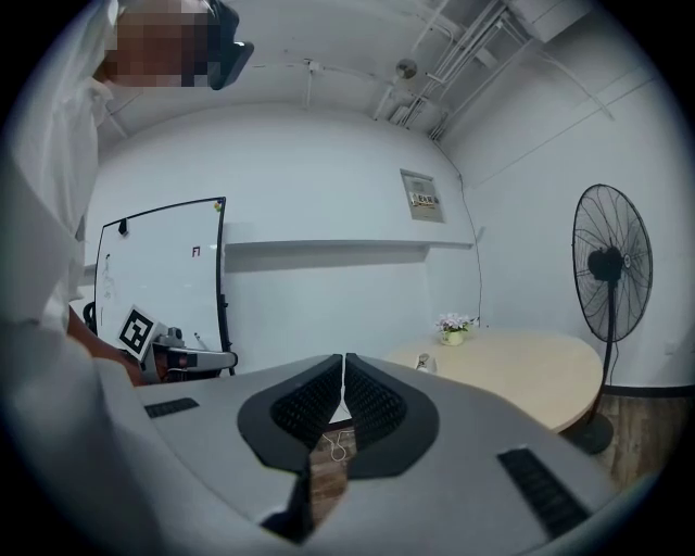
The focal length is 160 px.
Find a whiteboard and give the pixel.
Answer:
[164, 272]

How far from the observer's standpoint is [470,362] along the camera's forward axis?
0.542 meters

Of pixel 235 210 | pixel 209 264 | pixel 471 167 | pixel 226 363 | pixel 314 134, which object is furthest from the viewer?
pixel 471 167

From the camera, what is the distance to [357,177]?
1.258m

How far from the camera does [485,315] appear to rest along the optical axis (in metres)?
1.508

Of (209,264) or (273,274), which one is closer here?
(209,264)

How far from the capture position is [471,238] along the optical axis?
1570 mm

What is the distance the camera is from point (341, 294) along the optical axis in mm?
1214

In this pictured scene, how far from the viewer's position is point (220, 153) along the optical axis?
957 mm

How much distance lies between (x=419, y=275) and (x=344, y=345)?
36.02 inches

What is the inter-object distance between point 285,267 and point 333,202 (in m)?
0.591

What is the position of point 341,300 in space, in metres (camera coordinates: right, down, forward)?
(-0.061, 0.201, 1.206)

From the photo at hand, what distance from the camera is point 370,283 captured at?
1301 mm

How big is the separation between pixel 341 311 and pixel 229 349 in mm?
757

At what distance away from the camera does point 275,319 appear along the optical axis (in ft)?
3.426

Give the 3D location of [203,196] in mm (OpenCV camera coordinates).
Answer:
(-1050, -555, 888)

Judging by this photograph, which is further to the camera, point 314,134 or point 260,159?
point 314,134

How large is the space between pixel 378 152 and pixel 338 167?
517 mm
